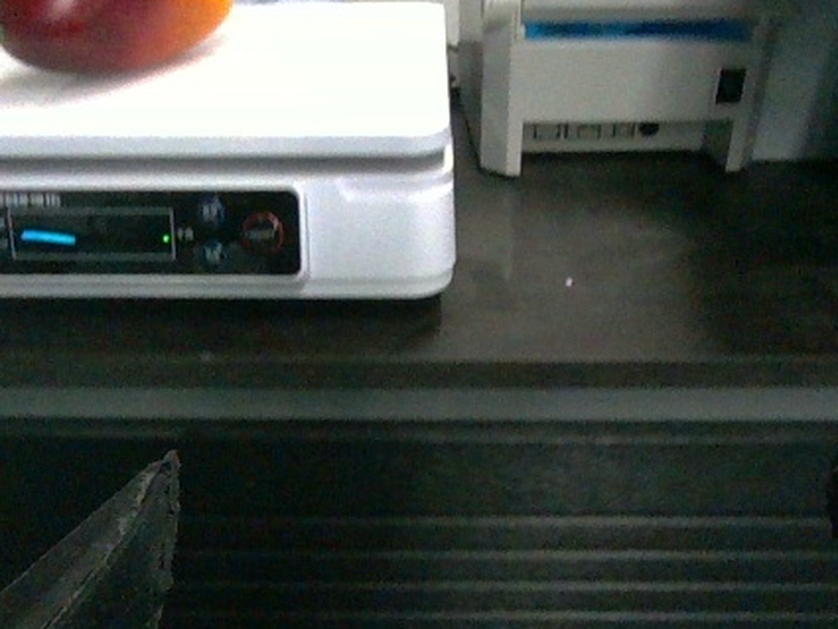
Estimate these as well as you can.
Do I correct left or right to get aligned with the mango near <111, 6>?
left

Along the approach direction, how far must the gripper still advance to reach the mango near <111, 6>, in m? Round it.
~0.29 meters

